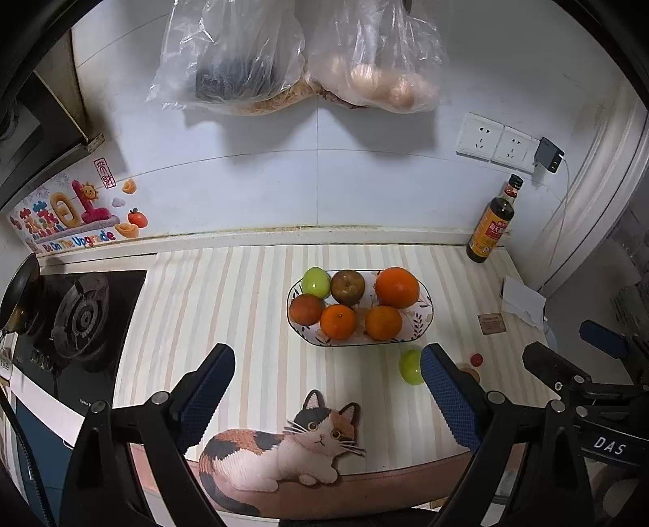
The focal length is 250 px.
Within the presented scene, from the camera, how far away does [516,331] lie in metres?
0.436

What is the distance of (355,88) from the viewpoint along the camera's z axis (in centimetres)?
21.8

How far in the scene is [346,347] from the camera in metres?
0.422

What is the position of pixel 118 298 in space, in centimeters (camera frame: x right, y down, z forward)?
(-51.2, 5.6, 45.2)

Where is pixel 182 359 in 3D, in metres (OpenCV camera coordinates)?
(-0.270, 0.158, 0.390)

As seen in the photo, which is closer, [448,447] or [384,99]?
[384,99]

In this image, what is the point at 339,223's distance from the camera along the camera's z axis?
0.536 m

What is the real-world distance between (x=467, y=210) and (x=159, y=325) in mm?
731

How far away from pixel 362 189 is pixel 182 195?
368mm

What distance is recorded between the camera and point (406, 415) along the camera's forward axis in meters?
0.350

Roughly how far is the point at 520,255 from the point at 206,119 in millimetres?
819

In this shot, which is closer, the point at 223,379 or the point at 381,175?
the point at 223,379

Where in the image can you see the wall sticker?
(73, 219)

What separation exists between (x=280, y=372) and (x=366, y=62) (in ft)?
1.497

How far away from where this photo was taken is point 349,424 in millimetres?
343

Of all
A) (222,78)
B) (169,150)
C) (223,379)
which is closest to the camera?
(223,379)

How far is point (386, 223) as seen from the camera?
0.538 meters

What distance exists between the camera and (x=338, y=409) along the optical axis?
0.358 metres
